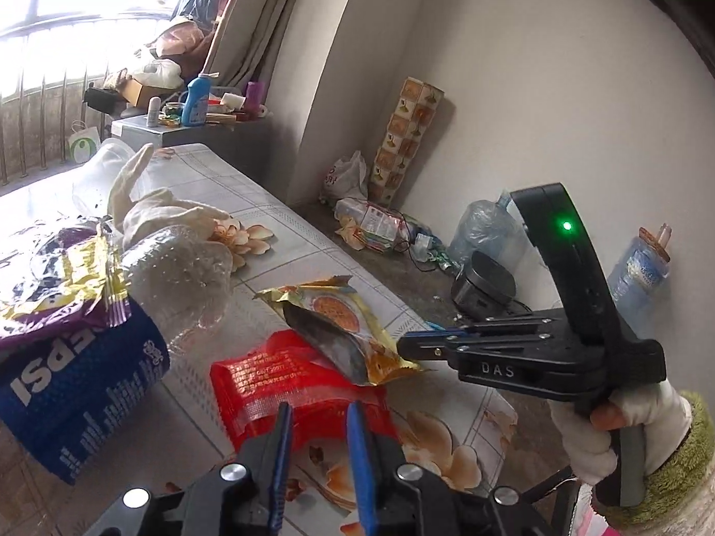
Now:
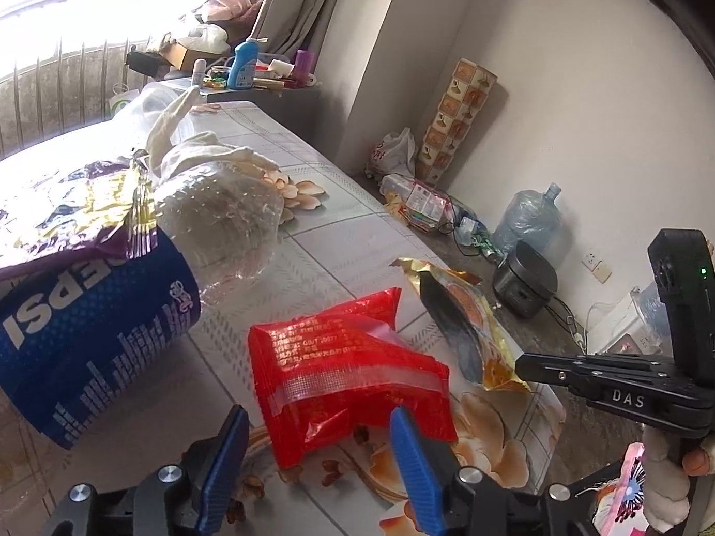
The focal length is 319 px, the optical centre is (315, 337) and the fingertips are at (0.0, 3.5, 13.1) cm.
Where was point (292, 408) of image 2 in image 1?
[253, 427]
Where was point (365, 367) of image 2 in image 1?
[310, 388]
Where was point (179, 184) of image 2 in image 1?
[141, 253]
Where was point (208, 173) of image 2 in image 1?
[165, 239]
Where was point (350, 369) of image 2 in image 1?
[298, 390]
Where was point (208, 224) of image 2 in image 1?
[169, 285]
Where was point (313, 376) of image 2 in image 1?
[267, 398]
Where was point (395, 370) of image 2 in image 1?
[336, 389]
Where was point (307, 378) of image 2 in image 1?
[263, 400]
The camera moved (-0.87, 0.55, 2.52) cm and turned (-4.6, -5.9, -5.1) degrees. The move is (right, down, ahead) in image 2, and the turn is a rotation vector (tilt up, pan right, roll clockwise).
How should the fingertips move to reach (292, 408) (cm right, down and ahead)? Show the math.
Match in image 1: (253, 427)
Lens distortion: too large to triangulate
Depth ~ 12.5 cm
Right of the camera = (x - centre x) * depth / focal length = (292 - 315) * 12.5 / 319 = -0.9 cm
Down from the camera = (y - centre y) * depth / focal length = (408 - 337) * 12.5 / 319 = 2.8 cm
Offset = (right, down, depth) - fingertips = (-0.9, 2.8, 12.5) - (0.0, 3.5, 13.1) = (-0.9, -0.7, -0.6) cm
Between the fingers? yes
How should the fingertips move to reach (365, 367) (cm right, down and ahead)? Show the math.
Match in image 1: (310, 388)
Lens distortion: too large to triangulate
Depth ~ 13.2 cm
Right of the camera = (x - centre x) * depth / focal length = (365 - 315) * 13.2 / 319 = 2.1 cm
Down from the camera = (y - centre y) * depth / focal length = (367 - 337) * 13.2 / 319 = 1.2 cm
Offset = (right, down, depth) - fingertips = (2.1, 1.2, 13.2) - (0.0, 3.5, 13.1) = (2.1, -2.3, 0.1) cm
Between the fingers? no
